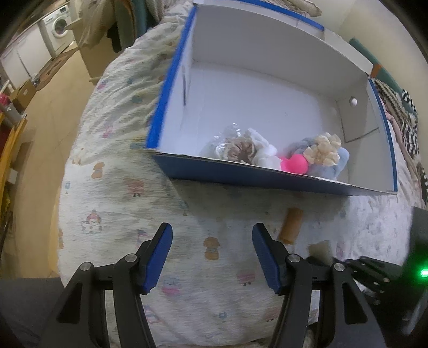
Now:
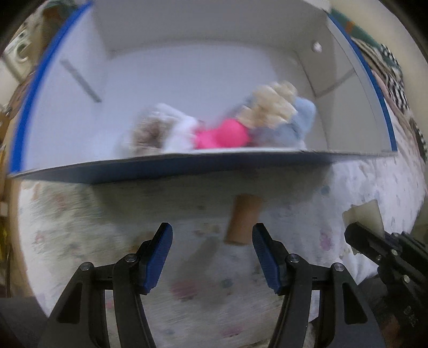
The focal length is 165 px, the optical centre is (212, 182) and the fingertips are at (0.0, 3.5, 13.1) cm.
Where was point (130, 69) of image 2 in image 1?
[214, 85]
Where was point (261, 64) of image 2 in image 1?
[312, 109]
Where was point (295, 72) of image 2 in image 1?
[335, 120]
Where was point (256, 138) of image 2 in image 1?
[310, 170]
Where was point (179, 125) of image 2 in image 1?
[266, 150]
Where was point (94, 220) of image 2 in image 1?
[176, 211]
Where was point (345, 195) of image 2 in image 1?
[355, 221]
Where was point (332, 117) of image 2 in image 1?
[355, 160]
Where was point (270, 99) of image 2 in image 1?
[327, 147]
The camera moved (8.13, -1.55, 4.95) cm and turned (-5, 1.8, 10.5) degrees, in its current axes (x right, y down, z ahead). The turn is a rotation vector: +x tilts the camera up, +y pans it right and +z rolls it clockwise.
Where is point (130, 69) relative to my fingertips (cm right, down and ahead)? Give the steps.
Same point in image 1: (214, 85)
Lens distortion: too large to triangulate
Depth by eye ~ 17.1 cm
Right of the camera ~ -11.4 cm
Down from the camera ~ -15.8 cm
From the fingertips = (right, down, depth) - fingertips = (-11.4, -15.8, 17.1) - (0.0, 3.5, 13.1) = (-11.4, -19.3, 4.0) cm
Between the fingers? no
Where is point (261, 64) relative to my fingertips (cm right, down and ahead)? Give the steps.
Same point in image 1: (312, 109)
Lens distortion: too large to triangulate
Depth by eye ~ 19.4 cm
Right of the camera ~ 7.5 cm
Down from the camera ~ -17.8 cm
From the fingertips = (right, down, depth) - fingertips = (7.5, -17.8, 19.4) - (0.0, 3.5, 13.1) = (7.5, -21.3, 6.3) cm
Between the fingers? no
